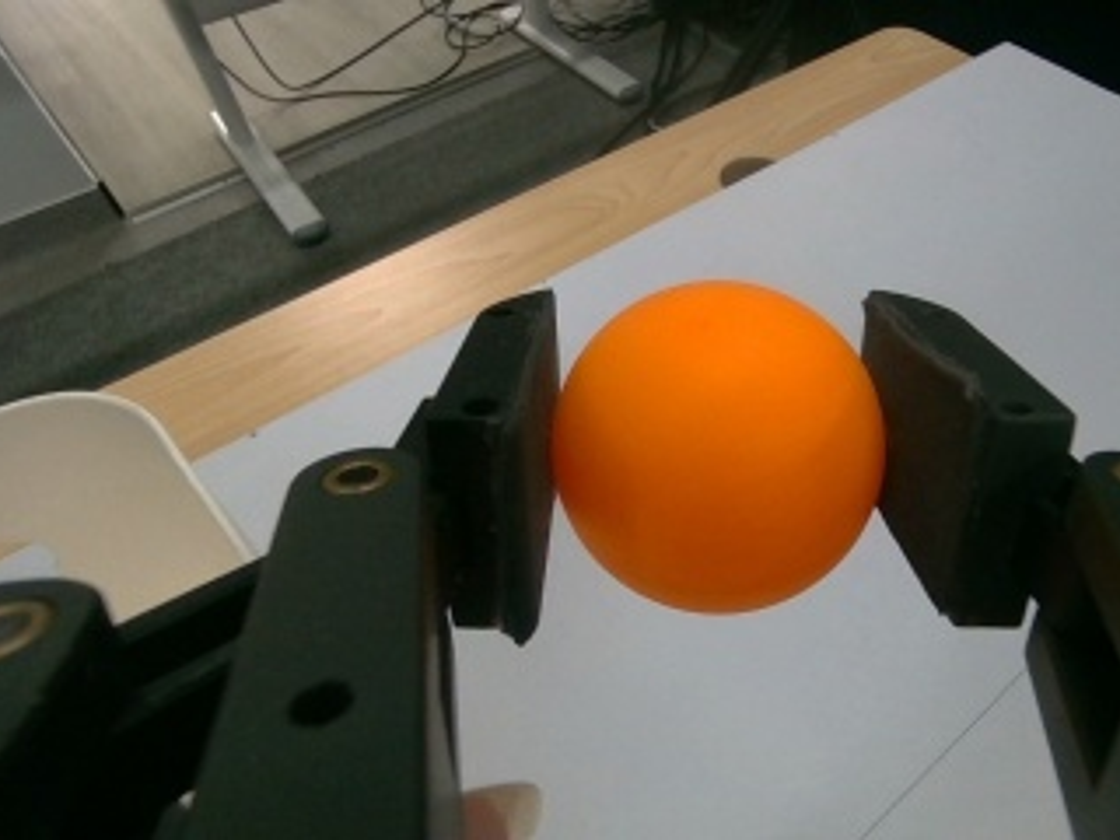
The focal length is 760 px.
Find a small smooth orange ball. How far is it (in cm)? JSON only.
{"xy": [715, 414], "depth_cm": 9.5}
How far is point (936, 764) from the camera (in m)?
0.272
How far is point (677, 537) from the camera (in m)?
0.098
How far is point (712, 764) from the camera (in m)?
0.272
